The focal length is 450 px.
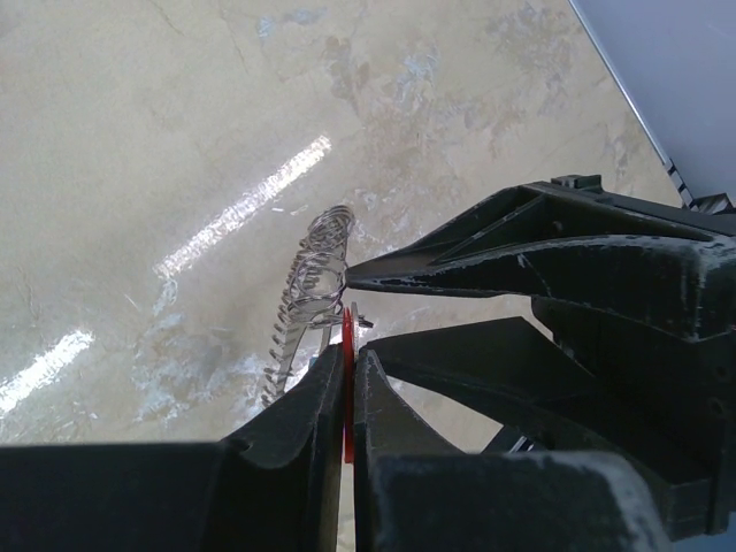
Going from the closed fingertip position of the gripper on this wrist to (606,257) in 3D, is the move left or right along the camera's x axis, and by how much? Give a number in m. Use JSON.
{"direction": "right", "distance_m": 0.069}

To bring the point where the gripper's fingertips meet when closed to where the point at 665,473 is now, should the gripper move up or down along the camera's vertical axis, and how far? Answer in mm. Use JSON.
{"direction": "down", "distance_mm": 25}

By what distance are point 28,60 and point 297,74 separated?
0.203 m

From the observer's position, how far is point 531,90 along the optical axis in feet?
1.634

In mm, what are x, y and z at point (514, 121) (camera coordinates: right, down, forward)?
(153, -174, 490)

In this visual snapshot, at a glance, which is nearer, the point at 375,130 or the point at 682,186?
the point at 375,130

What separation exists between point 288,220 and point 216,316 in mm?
104

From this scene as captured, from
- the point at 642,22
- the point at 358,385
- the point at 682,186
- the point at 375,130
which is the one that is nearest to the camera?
the point at 358,385

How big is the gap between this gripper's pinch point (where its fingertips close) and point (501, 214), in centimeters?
8.6

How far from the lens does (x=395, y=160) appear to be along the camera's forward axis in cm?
43.8

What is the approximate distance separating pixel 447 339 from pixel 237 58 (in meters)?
0.331

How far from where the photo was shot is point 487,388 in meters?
0.156

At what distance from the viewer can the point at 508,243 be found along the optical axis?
0.166 m

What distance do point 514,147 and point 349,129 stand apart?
7.48 inches

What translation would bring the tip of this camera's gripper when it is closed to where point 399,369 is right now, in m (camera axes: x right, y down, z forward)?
(0.018, 0.011, 0.028)

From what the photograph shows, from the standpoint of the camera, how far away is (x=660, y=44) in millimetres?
531

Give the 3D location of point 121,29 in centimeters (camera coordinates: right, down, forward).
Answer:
(-20.3, -20.0, 35.4)

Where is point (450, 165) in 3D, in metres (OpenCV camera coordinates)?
(0.077, -0.118, 0.460)

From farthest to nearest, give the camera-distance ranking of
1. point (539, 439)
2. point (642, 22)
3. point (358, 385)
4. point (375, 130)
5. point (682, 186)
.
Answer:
1. point (682, 186)
2. point (642, 22)
3. point (375, 130)
4. point (539, 439)
5. point (358, 385)

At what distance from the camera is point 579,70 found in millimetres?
523

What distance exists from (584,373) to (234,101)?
355 mm

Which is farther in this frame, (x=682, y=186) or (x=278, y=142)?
(x=682, y=186)

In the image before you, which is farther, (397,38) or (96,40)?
(397,38)

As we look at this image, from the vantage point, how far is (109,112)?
351 mm

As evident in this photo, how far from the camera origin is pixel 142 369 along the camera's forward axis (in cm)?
35.8

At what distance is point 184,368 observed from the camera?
0.370 meters

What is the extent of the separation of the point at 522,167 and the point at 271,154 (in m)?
0.272
